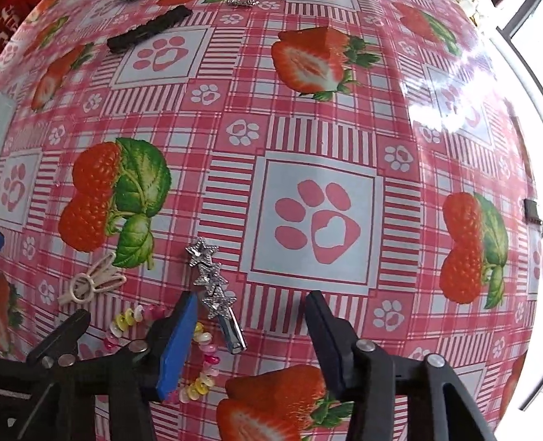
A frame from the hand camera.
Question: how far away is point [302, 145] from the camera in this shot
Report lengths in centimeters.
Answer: 14.1 cm

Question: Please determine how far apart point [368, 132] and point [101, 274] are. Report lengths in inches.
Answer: 7.3 in

